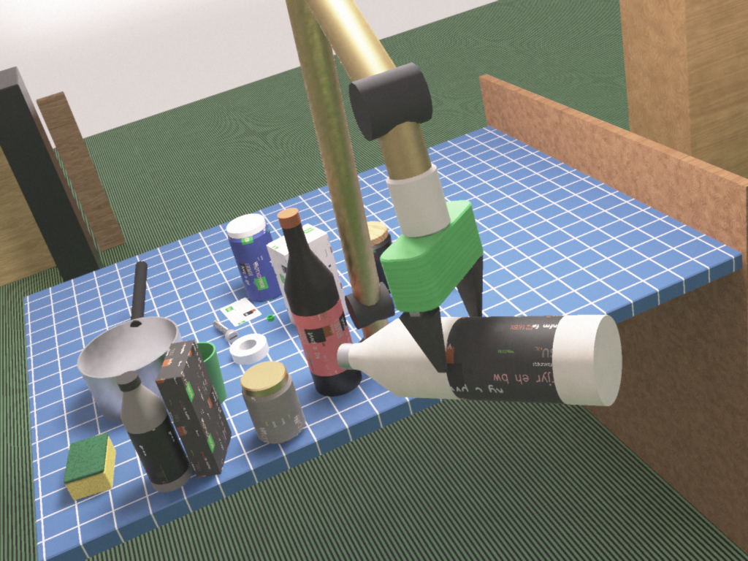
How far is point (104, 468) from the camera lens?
4.091 ft

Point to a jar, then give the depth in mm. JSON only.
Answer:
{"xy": [272, 402], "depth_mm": 1221}

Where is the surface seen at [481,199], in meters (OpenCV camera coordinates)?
(0.226, -0.171, 1.811)

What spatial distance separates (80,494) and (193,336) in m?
0.41

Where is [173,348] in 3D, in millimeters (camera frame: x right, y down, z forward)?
(-282, 96, 1213)

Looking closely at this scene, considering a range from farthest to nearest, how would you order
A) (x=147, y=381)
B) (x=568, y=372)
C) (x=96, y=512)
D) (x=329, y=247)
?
1. (x=329, y=247)
2. (x=147, y=381)
3. (x=96, y=512)
4. (x=568, y=372)

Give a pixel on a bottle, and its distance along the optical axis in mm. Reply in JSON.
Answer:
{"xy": [153, 434], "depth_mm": 1178}

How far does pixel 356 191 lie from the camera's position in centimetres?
118.6

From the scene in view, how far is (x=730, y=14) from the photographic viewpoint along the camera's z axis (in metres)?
2.40

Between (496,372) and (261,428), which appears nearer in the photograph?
(496,372)

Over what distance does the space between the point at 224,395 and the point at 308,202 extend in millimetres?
715

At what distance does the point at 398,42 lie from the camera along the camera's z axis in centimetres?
576.1

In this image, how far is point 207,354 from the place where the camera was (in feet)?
4.55

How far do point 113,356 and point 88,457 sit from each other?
0.847 feet

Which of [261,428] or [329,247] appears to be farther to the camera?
[329,247]

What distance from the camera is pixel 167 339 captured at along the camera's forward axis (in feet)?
4.91

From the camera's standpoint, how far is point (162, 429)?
118.6 cm

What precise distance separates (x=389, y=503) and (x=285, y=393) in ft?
3.23

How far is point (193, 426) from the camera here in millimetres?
1190
